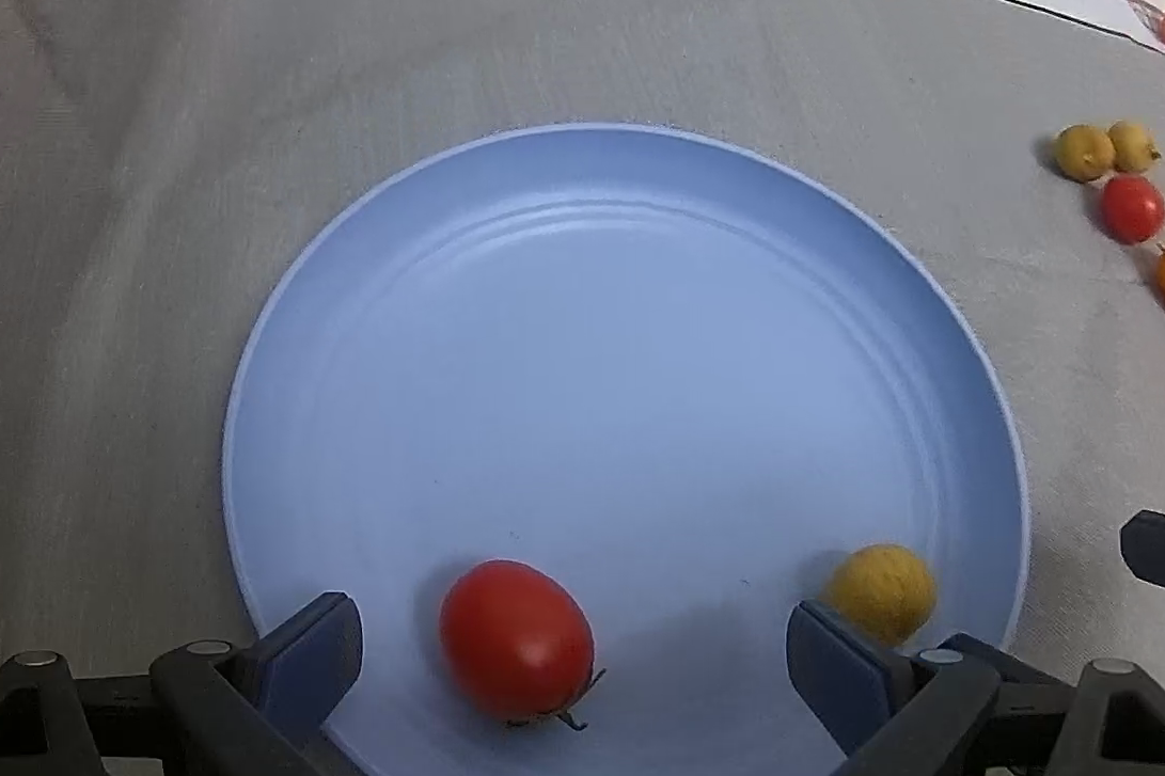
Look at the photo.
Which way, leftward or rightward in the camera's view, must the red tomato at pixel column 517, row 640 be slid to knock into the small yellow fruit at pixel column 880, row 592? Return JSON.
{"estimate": "rightward"}
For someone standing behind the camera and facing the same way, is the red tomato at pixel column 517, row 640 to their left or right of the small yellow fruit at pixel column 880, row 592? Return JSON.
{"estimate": "left"}
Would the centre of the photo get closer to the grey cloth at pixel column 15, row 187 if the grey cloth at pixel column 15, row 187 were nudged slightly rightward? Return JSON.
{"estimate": "yes"}
